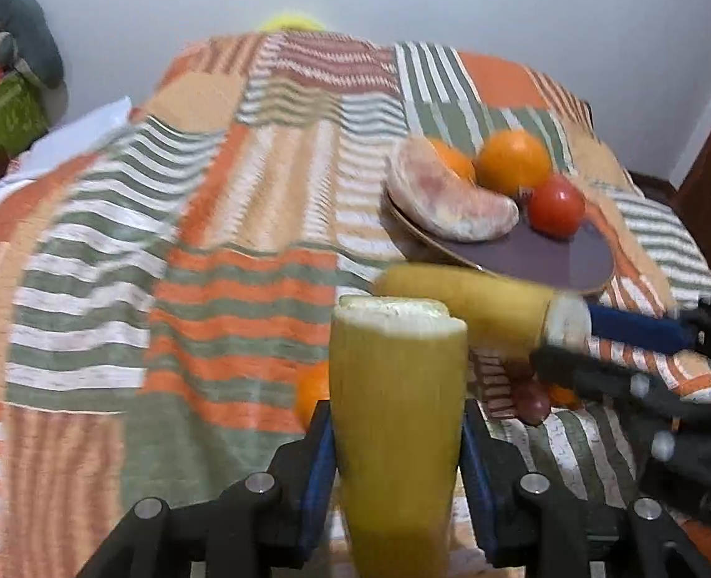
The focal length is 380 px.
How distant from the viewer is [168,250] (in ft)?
0.73

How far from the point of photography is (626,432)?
86mm

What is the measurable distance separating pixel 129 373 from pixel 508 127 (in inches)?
18.54

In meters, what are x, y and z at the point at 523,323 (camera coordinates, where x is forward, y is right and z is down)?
(0.180, 0.085, 0.017)

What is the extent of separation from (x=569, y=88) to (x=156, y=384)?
1.72m

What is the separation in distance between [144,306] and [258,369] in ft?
0.27

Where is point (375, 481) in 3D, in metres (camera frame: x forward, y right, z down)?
(0.092, 0.004, 0.051)

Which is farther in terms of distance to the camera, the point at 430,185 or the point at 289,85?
the point at 289,85

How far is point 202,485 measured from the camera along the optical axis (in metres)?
0.13

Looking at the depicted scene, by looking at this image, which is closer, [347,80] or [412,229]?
[412,229]

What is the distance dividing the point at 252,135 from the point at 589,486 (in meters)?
0.39

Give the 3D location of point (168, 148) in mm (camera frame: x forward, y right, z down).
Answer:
(310, -176, -130)

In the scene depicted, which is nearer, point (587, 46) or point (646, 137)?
point (587, 46)

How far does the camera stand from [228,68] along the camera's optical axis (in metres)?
0.41

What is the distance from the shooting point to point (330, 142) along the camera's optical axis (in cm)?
33.6

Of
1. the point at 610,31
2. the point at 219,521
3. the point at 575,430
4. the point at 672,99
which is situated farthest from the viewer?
the point at 672,99

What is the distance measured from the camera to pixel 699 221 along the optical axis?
1.45m

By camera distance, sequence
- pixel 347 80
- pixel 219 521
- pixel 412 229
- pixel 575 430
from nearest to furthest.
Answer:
pixel 219 521
pixel 575 430
pixel 412 229
pixel 347 80

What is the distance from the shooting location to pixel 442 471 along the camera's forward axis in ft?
0.30

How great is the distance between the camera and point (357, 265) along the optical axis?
239 mm

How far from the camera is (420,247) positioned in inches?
10.18

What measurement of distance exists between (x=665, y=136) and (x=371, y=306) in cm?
225.0

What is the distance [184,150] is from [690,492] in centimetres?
39.7
